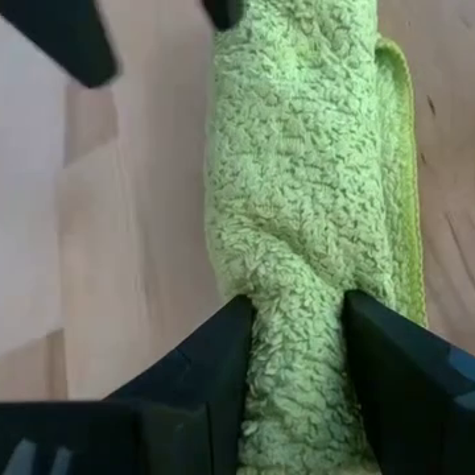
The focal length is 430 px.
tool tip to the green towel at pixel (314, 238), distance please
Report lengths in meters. approximately 0.020 meters
